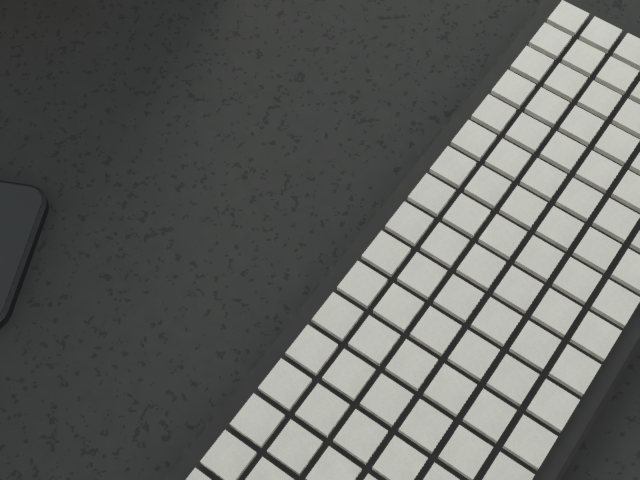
Along the viewing direction, how far away is point x=542, y=176? Round it.
Seen from the camera, point x=542, y=176 lies at a depth of 17 inches.
Point x=365, y=250 — depth? Round it.
The distance between the lens and point x=365, y=250 is 17 inches.
What is the depth value of point x=446, y=89? Round it.
Seen from the camera, point x=446, y=89 lies at a depth of 19 inches.
Could you estimate how far point x=134, y=372 is from the camera? Round it.
Seen from the camera, point x=134, y=372 lies at a depth of 16 inches.
I'd like the distance from the camera to point x=436, y=355. Round it.
In this image, the depth of point x=436, y=355 is roughly 16 inches.
Could you tell me how far apart point x=573, y=140 and point x=365, y=250 really are? Round it.
In the real scene, point x=573, y=140 and point x=365, y=250 are separated by 5 inches, point to point.
how far away is point x=417, y=13 from point x=134, y=372
Round it.
Point x=417, y=13 lies at a distance from point x=134, y=372 of about 10 inches.
Need depth of point x=417, y=13 from the camera. Round it.
Along the camera's viewing axis, point x=417, y=13 is 20 inches out.
